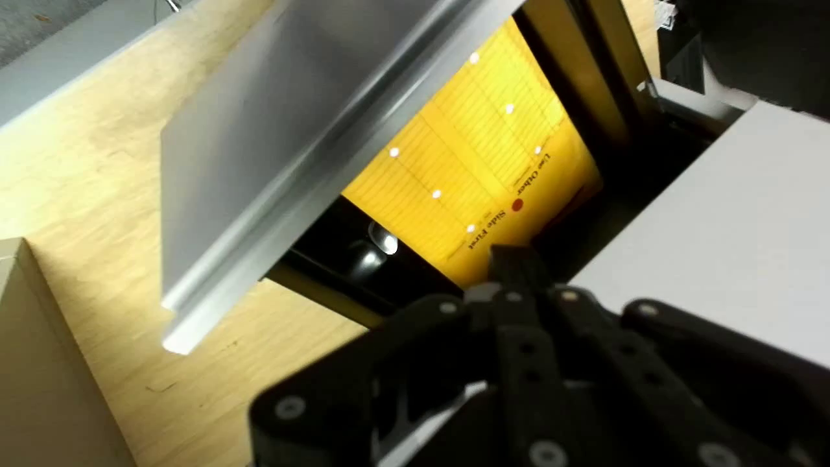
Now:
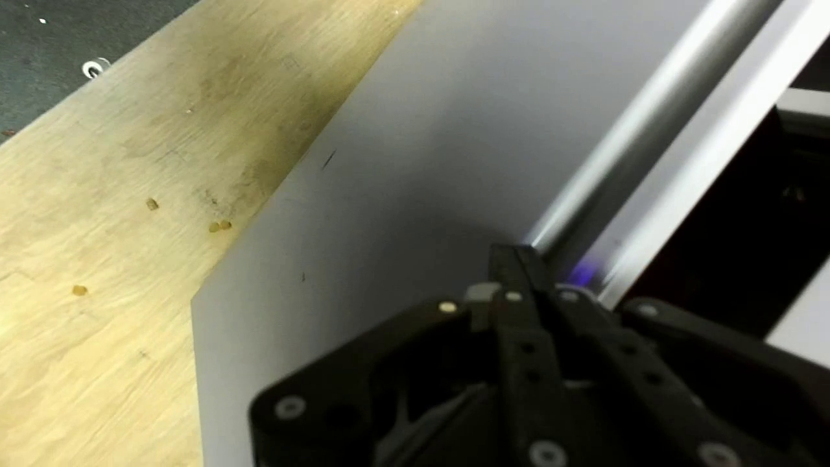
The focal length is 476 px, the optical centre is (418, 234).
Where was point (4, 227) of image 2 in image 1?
[115, 118]
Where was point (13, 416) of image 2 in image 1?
[107, 257]
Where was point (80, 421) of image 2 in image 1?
[152, 268]
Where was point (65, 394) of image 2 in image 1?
[144, 246]
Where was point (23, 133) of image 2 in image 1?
[134, 50]
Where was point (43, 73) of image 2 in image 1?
out of view
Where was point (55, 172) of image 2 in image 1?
[153, 81]
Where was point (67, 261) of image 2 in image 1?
[155, 148]
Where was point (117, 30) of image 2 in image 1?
out of view
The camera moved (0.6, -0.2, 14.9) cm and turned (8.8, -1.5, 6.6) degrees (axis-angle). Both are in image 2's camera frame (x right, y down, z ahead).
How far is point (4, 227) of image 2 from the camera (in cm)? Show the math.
In image 1: (115, 118)
Lens distortion: small
With the camera's turn undone = (115, 118) rotated by (-8.8, 1.5, -6.6) degrees = (131, 228)
Disparity in x = 131 - 4 = 127 px
Pixels from centre = 131 - 418 = -287 px
Depth = (focal length · move right - pixels from centre · move ahead) / disparity = (476 · 0.6 - (-287) · 14.9) / 127 = (285.6 - (-4276.3)) / 127 = 4561.9 / 127 = 35.9 cm
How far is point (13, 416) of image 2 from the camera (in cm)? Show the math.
In image 1: (107, 257)
Lens distortion: small
With the camera's turn undone = (107, 257) rotated by (-8.8, 1.5, -6.6) degrees = (126, 366)
Disparity in x = 126 - 13 = 113 px
Pixels from centre = 126 - 418 = -292 px
Depth = (focal length · move right - pixels from centre · move ahead) / disparity = (476 · 0.6 - (-292) · 14.9) / 113 = (285.6 - (-4350.8)) / 113 = 4636.4 / 113 = 41.0 cm
